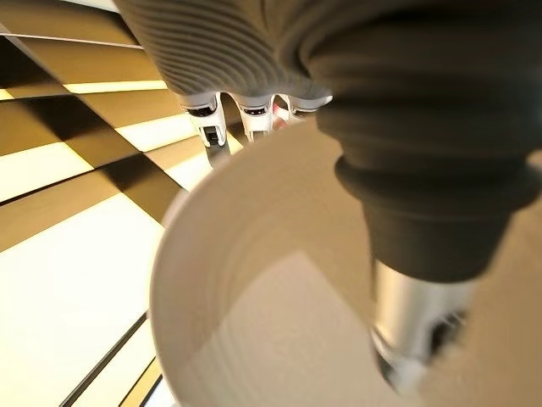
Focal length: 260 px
As for the spot at 461,316 and the spot at 424,180, the farther away is the spot at 461,316.
The spot at 508,268 lies at a distance from the spot at 279,85 of about 128 mm.
From where the picture was taken, the spot at 508,268 is about 120 mm away.
Straight-line distance, the spot at 402,206 to the spot at 424,180: 7 mm.
The depth at the spot at 229,285 is 135 mm.
